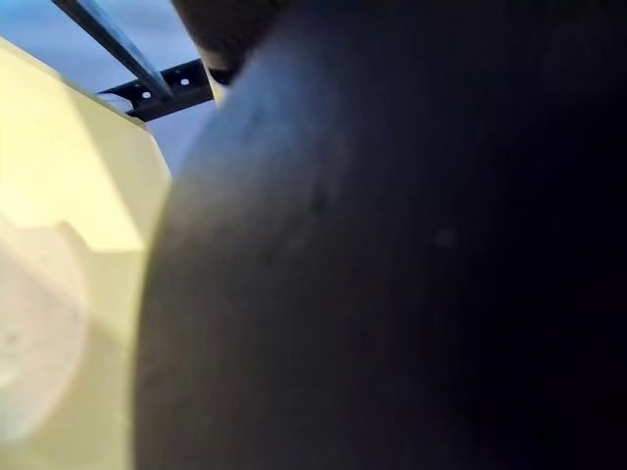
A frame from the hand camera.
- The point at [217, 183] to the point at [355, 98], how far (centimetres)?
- 3.9 centimetres
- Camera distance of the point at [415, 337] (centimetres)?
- 4.7 centimetres
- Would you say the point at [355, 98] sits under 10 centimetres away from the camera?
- Yes
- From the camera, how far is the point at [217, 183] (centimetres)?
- 7.6 centimetres
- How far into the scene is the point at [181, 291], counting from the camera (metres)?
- 0.090 metres
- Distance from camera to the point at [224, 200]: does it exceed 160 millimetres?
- No
